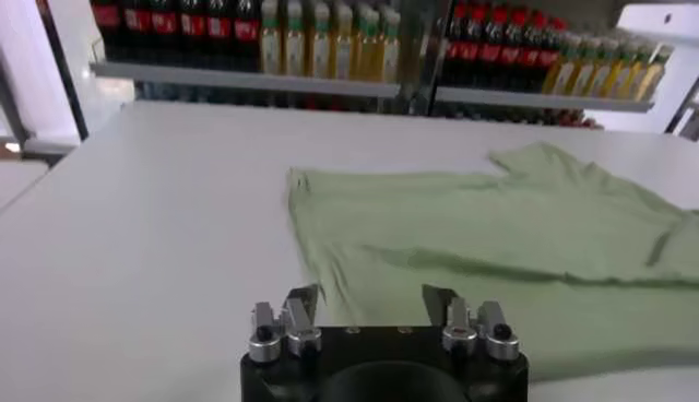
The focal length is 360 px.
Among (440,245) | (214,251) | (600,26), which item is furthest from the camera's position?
(600,26)

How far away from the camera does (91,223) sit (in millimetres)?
359

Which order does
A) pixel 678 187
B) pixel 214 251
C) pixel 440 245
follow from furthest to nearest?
pixel 678 187, pixel 440 245, pixel 214 251

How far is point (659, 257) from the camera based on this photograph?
1.391 ft

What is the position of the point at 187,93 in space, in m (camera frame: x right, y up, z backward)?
(-0.551, 0.385, -1.217)

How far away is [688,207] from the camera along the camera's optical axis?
21.70 inches

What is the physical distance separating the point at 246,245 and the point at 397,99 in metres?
0.932

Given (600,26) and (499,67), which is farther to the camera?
(600,26)

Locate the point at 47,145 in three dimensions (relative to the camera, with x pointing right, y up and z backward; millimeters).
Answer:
(-1470, 296, -1735)

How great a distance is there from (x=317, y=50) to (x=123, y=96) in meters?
0.961

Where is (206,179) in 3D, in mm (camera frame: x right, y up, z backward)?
(-178, 34, -449)

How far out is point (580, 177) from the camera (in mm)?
585

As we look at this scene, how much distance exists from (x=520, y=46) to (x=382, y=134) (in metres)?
0.821

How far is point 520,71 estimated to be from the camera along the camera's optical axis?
1.201 metres

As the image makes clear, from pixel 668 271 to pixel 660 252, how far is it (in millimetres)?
40

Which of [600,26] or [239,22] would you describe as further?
[600,26]

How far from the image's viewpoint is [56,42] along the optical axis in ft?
2.861

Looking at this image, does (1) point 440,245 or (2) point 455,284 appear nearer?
(2) point 455,284

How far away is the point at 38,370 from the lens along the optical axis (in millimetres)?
239

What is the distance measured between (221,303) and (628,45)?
5.043 ft

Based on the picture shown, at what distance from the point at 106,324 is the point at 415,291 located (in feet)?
0.836

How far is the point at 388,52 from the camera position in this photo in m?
1.098

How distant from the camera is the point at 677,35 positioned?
1.899 meters
